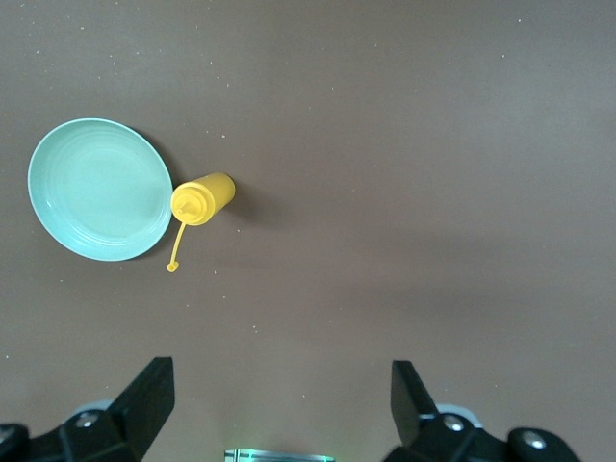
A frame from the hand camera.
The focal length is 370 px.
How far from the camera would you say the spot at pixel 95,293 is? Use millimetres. 574 mm
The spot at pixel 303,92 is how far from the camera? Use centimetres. 50.3 cm
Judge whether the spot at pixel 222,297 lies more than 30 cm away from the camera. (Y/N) Y
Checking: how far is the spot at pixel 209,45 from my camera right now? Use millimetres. 487 mm
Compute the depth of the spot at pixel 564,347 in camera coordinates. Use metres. 0.606 m
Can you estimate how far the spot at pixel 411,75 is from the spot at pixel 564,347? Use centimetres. 50.1 cm
